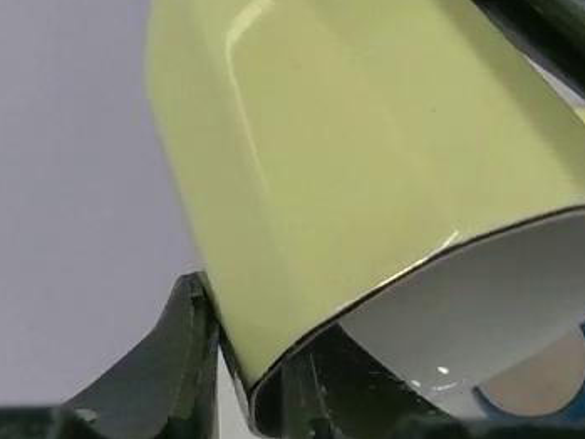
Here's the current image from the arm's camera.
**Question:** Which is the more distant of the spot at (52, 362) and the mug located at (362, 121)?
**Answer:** The spot at (52, 362)

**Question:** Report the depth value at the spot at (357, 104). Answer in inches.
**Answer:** 4.3 inches

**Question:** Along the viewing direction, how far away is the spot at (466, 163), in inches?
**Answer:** 4.0 inches

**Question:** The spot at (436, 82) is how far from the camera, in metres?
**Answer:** 0.111 metres

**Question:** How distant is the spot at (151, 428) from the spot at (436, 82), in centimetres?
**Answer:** 7.3 centimetres

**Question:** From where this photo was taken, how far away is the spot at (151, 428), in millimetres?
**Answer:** 67 millimetres

